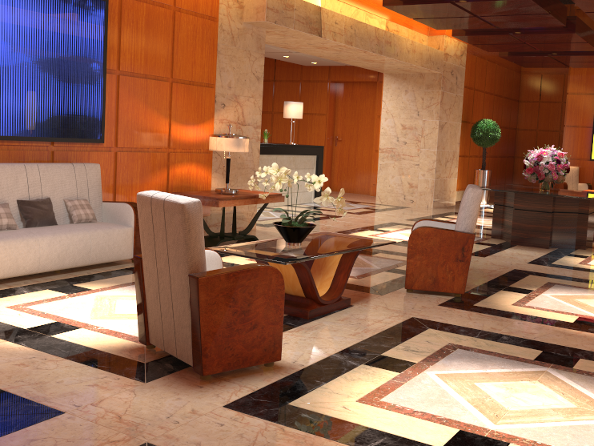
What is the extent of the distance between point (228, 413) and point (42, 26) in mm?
4588

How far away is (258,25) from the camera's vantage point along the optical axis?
9277 mm

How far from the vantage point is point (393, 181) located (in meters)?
14.8

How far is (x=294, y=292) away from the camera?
5.36m

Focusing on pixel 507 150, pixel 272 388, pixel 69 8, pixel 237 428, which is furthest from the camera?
pixel 507 150

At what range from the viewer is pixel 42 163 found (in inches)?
255

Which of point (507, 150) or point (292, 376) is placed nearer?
point (292, 376)

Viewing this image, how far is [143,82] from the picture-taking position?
772cm

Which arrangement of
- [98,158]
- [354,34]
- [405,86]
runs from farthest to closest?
[405,86] > [354,34] > [98,158]

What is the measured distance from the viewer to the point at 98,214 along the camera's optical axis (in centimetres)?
697

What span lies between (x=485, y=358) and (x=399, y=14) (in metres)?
9.69

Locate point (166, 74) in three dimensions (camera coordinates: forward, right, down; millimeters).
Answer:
(8001, -1464, -1679)

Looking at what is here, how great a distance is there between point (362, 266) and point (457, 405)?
384cm

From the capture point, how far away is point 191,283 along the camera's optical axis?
3.70 m

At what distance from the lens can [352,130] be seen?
17145mm

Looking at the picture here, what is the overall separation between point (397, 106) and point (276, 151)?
3.31m

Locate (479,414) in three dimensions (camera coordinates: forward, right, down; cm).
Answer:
(351, 90, 95)

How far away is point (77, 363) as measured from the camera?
13.1ft

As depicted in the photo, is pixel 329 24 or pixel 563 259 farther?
pixel 329 24

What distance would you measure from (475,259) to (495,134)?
27.4 ft

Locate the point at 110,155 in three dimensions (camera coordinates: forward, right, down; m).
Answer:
(7.45, -1.94, -0.70)

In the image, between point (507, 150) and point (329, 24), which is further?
point (507, 150)

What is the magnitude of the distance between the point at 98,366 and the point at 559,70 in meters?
18.3
